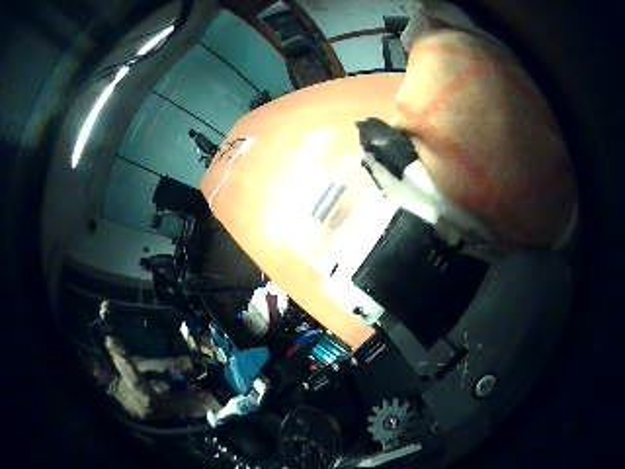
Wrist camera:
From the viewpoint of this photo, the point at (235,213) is 35.7 inches away.
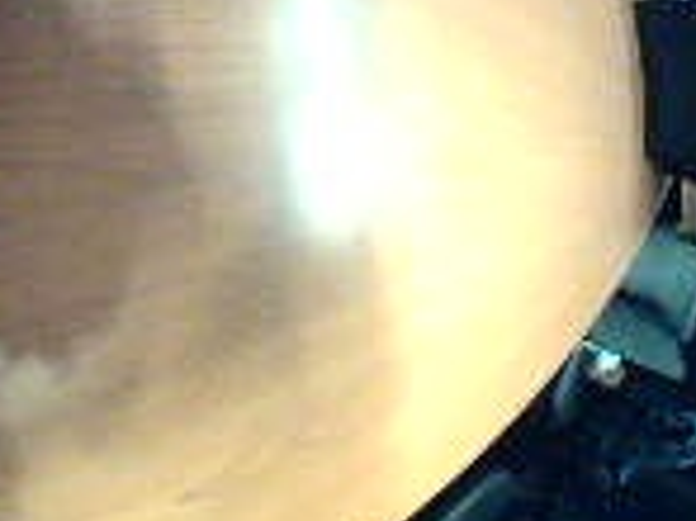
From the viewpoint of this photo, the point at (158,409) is 3.8 inches away.
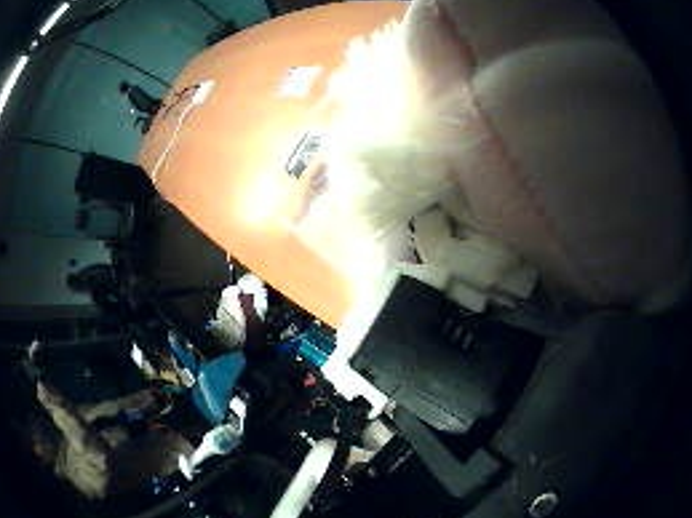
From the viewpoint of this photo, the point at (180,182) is 30.7 inches away.
